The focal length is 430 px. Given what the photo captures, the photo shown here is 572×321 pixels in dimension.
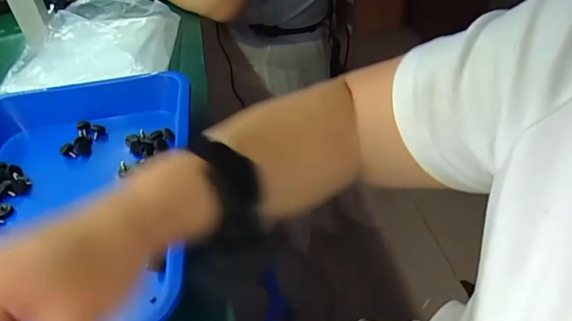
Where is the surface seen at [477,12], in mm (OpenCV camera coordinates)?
(1149, -887, 2585)

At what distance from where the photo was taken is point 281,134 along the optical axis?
307mm

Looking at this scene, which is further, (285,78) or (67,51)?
(285,78)

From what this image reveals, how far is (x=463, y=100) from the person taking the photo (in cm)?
24.9

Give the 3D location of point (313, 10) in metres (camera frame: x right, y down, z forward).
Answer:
(0.061, -0.336, 0.968)

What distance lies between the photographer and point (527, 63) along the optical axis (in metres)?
0.223

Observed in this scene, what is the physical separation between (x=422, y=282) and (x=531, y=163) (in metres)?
0.730

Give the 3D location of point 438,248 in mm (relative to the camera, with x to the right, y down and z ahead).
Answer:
(300, 172, 848)

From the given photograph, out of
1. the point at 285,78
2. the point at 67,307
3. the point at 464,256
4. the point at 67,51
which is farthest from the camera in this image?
the point at 285,78

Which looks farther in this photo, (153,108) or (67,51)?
(67,51)

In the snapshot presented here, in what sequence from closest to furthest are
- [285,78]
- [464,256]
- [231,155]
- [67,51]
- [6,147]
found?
1. [231,155]
2. [6,147]
3. [67,51]
4. [464,256]
5. [285,78]

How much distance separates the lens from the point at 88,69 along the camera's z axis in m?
0.633

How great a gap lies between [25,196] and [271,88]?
0.630 metres

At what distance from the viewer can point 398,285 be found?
0.883 meters

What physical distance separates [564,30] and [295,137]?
17.1 cm

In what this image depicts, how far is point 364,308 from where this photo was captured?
35.17 inches

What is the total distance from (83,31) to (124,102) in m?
0.240

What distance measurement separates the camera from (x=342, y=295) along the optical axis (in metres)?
0.886

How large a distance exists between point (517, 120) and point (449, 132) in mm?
42

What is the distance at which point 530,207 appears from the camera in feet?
0.706

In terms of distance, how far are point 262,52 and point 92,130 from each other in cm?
52.2

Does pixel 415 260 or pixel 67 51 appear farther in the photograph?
pixel 415 260

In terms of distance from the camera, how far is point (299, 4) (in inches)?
36.20
